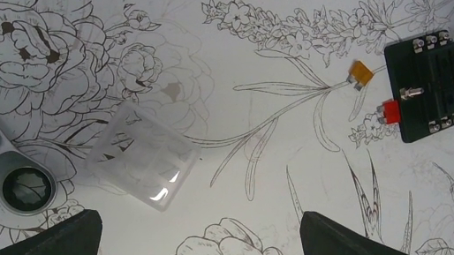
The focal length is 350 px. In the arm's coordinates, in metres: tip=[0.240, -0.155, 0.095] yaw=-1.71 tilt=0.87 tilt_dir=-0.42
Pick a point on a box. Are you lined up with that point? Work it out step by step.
Box: at (433, 86)
Going straight down, the gripper lands at: (152, 195)
Offset right in the image ≈ 0.230 m
Offset up in the image ≈ 0.085 m
Image right, in the arm's axes = (cos(yaw), sin(yaw)) = (cos(-1.71), sin(-1.71)) = (-0.139, -0.990)
Image up, in the arm's axes = (-sin(yaw), cos(yaw)) = (0.990, -0.139)
Move = offset right * image right + offset up * image up = 0.230 * (-0.139, -0.990) + 0.085 * (0.990, -0.139) = (0.052, -0.240) m
Goal = tip + move = (0.240, -0.155) + (0.052, -0.240) = (0.292, -0.395) m
Distance to move = sqrt(0.052^2 + (-0.240)^2) = 0.246 m
Lined up (within 0.02 m)? 0.246 >= 0.02, so no
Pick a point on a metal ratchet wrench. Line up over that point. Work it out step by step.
Metal ratchet wrench: at (0, 153)
Going straight down, the gripper lands at: (152, 195)
Offset right in the image ≈ -0.091 m
Offset up in the image ≈ 0.029 m
Image right, in the arm's axes = (cos(yaw), sin(yaw)) = (cos(-1.71), sin(-1.71)) = (-0.139, -0.990)
Image up, in the arm's axes = (-sin(yaw), cos(yaw)) = (0.990, -0.139)
Move = offset right * image right + offset up * image up = -0.091 * (-0.139, -0.990) + 0.029 * (0.990, -0.139) = (0.041, 0.086) m
Goal = tip + move = (0.240, -0.155) + (0.041, 0.086) = (0.281, -0.069) m
Distance to move = sqrt(0.041^2 + 0.086^2) = 0.095 m
Lined up before moving (within 0.02 m)? 0.095 >= 0.02, so no
